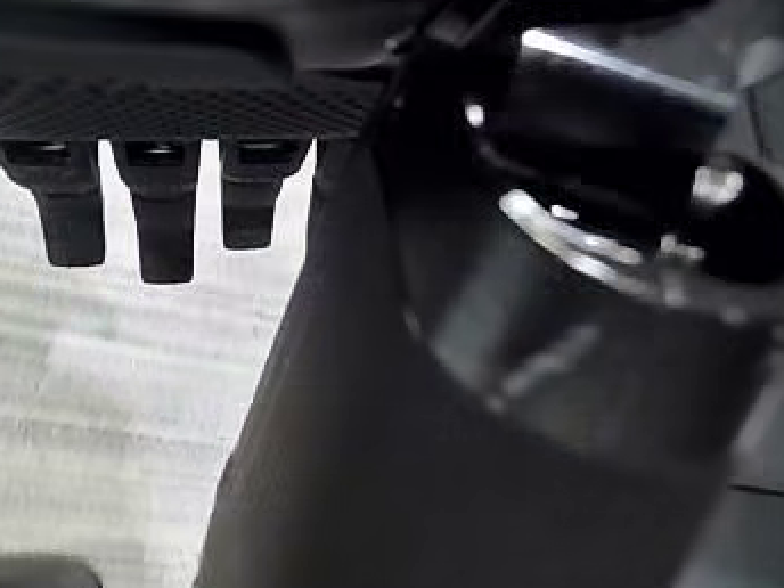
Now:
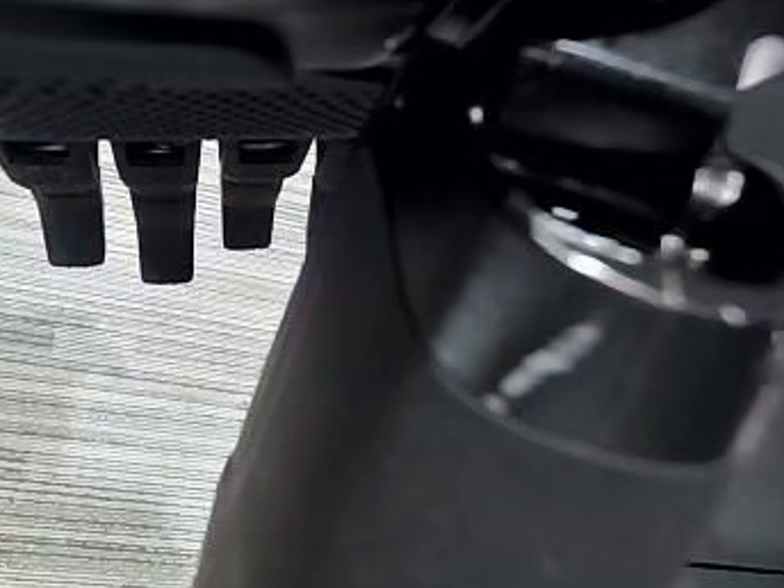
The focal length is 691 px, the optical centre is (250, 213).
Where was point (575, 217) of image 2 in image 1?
on the gripper
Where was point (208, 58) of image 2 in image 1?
on the gripper
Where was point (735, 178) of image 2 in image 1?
on the gripper
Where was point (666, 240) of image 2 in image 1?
on the gripper
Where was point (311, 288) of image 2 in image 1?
on the gripper
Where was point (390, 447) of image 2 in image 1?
on the gripper
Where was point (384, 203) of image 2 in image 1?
on the gripper
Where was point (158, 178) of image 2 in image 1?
on the gripper
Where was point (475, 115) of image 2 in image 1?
on the gripper
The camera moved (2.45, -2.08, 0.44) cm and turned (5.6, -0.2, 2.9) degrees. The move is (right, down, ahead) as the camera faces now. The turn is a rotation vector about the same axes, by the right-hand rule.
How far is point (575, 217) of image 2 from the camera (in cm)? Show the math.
In image 1: it moves with the camera, so can't triangulate
Depth by eye ≈ 6.6 cm
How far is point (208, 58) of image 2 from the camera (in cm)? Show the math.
In image 1: it moves with the camera, so can't triangulate
Depth by eye ≈ 7.0 cm
